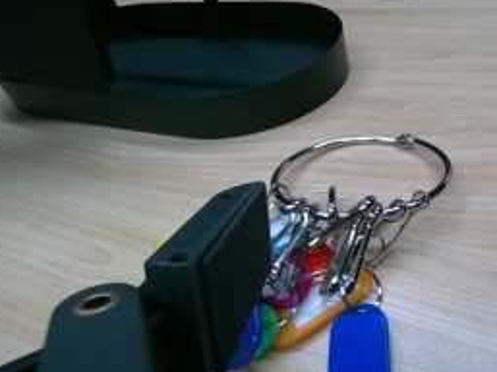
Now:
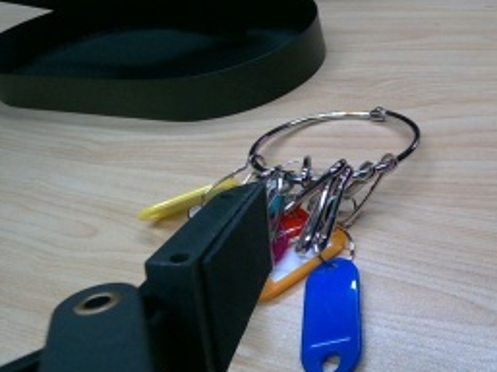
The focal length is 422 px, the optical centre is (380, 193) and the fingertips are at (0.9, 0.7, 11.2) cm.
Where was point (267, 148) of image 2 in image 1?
[289, 173]
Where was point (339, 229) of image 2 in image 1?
[367, 271]
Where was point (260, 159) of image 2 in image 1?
[283, 189]
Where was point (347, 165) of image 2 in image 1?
[376, 202]
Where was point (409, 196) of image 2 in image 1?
[438, 234]
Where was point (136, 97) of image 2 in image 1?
[154, 113]
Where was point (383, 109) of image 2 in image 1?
[411, 136]
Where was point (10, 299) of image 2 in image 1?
[20, 330]
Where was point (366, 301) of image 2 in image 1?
[395, 354]
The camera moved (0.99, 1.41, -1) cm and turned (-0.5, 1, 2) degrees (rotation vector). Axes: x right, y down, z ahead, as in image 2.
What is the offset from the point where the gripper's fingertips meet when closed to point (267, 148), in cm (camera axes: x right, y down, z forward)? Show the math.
In image 1: (289, 173)
Lens distortion: small
With the camera's turn undone = (289, 173) rotated by (0.5, -1, -2) degrees = (281, 173)
Disparity in y = 173 - 148 = 25 px
Pixels from centre = 173 - 193 = -20 px
Depth = (focal length * move down - pixels from centre * move ahead) / disparity = (422 * 1.41 - (-20) * (-1)) / 25 = (595.02 - 20) / 25 = 575.02 / 25 = 23.0 cm
Right of the camera = (x - centre x) * depth / focal length = (267 - 380) * 23.0 / 422 = -6.2 cm
Down from the camera = (y - centre y) * depth / focal length = (148 - 193) * 23.0 / 422 = -2.5 cm
Offset = (right, down, depth) - fingertips = (-6.2, -2.5, 23.0) - (0.9, 0.7, 11.2) = (-7.1, -3.2, 11.8) cm
Would closing now pinch that exact spot? no
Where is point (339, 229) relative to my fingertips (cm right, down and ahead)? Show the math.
In image 1: (367, 271)
Lens distortion: small
With the camera's turn undone = (367, 271) rotated by (0.5, -1, -2) degrees = (362, 268)
Disparity in y = 268 - 229 = 39 px
Pixels from centre = 268 - 193 = 75 px
Depth = (focal length * move down - pixels from centre * move ahead) / disparity = (422 * 1.41 - 75 * (-1)) / 39 = (595.02 - (-75)) / 39 = 670.02 / 39 = 17.2 cm
Right of the camera = (x - centre x) * depth / focal length = (339 - 380) * 17.2 / 422 = -1.7 cm
Down from the camera = (y - centre y) * depth / focal length = (229 - 193) * 17.2 / 422 = 1.5 cm
Offset = (right, down, depth) - fingertips = (-1.7, 1.5, 17.2) - (0.9, 0.7, 11.2) = (-2.6, 0.8, 6.0) cm
Would closing now pinch that exact spot? no
